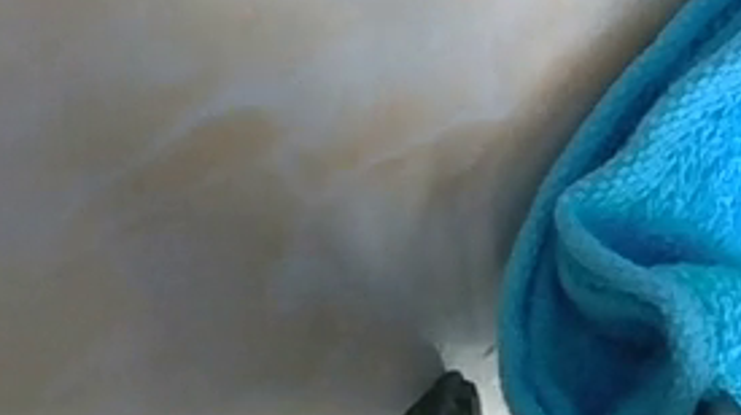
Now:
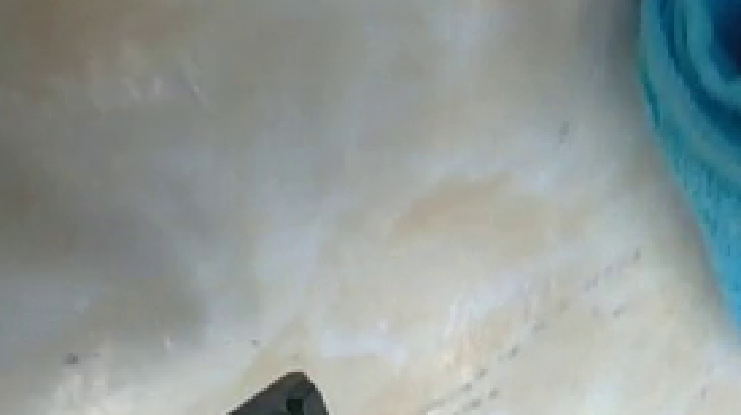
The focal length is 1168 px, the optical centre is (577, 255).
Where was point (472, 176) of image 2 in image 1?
out of view
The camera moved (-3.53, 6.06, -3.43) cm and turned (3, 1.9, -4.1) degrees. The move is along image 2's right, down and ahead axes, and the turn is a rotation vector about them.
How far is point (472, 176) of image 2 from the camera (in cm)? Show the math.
Same point in image 1: out of view, so can't triangulate
Depth ~ 17.5 cm
